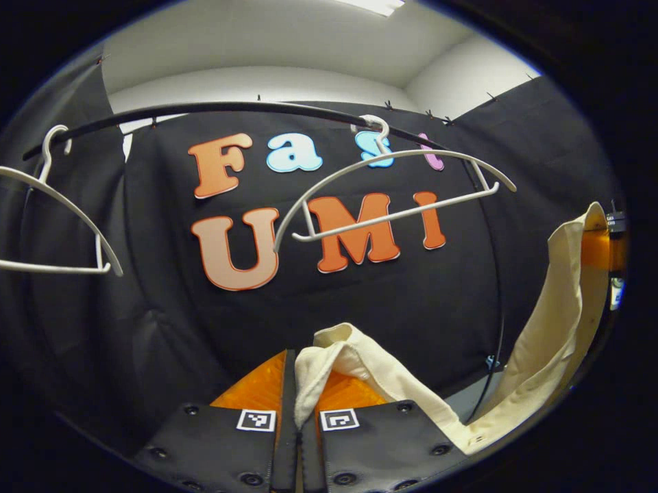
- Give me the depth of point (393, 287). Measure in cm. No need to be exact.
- About 97 cm from the camera.
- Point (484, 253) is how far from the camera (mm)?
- Estimated at 1141 mm.
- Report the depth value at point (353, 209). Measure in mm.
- Looks like 948 mm.
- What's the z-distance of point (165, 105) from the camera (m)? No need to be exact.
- Somewhere near 0.16 m.
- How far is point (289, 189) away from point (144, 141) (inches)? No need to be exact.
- Somewhere around 35 in.
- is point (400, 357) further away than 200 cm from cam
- no
